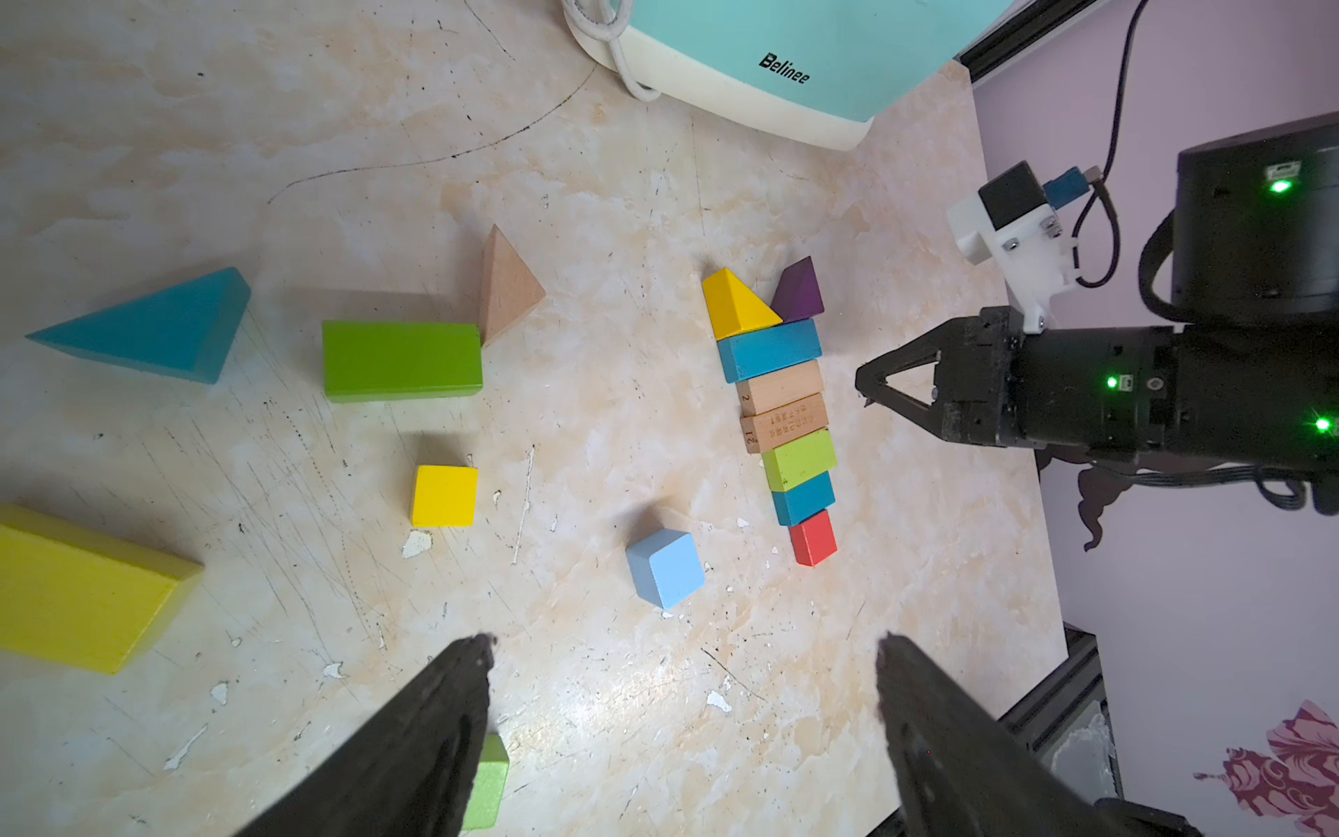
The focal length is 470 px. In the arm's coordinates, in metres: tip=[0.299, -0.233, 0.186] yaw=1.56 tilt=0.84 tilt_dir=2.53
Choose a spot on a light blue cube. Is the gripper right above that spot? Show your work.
Light blue cube: at (662, 559)
Where the gripper would land: (495, 566)
Error right in the picture ≈ 0.081 m
Error up in the picture ≈ 0.001 m
Picture right, in the arm's axes = (cos(yaw), sin(yaw)) = (cos(1.56), sin(1.56)) = (0.011, 1.000)
Picture up, in the arm's axes = (-sin(yaw), cos(yaw)) = (-1.000, 0.011)
Move = error right * picture right + error up * picture up = 0.081 * (0.011, 1.000) + 0.001 * (-1.000, 0.011) = (0.000, 0.081) m
New position = tip + move = (0.299, -0.233) + (0.000, 0.081) = (0.299, -0.152) m
Distance to move = sqrt(0.000^2 + 0.081^2) = 0.081 m
Lined up (within 0.02 m)? 0.081 >= 0.02, so no
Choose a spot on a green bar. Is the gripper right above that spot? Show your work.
Green bar: at (388, 361)
Where the gripper would land: (495, 566)
Error right in the picture ≈ -0.056 m
Error up in the picture ≈ 0.085 m
Picture right, in the arm's axes = (cos(yaw), sin(yaw)) = (cos(1.56), sin(1.56)) = (0.011, 1.000)
Picture up, in the arm's axes = (-sin(yaw), cos(yaw)) = (-1.000, 0.011)
Move = error right * picture right + error up * picture up = -0.056 * (0.011, 1.000) + 0.085 * (-1.000, 0.011) = (-0.086, -0.055) m
New position = tip + move = (0.299, -0.233) + (-0.086, -0.055) = (0.213, -0.288) m
Distance to move = sqrt((-0.086)^2 + (-0.055)^2) = 0.102 m
Lined up (within 0.02 m)? 0.102 >= 0.02, so no
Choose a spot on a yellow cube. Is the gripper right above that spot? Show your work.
Yellow cube: at (443, 486)
Where the gripper would land: (495, 566)
Error right in the picture ≈ -0.030 m
Error up in the picture ≈ 0.037 m
Picture right, in the arm's axes = (cos(yaw), sin(yaw)) = (cos(1.56), sin(1.56)) = (0.011, 1.000)
Picture up, in the arm's axes = (-sin(yaw), cos(yaw)) = (-1.000, 0.011)
Move = error right * picture right + error up * picture up = -0.030 * (0.011, 1.000) + 0.037 * (-1.000, 0.011) = (-0.037, -0.030) m
New position = tip + move = (0.299, -0.233) + (-0.037, -0.030) = (0.262, -0.263) m
Distance to move = sqrt((-0.037)^2 + (-0.030)^2) = 0.048 m
Lined up (within 0.02 m)? 0.048 >= 0.02, so no
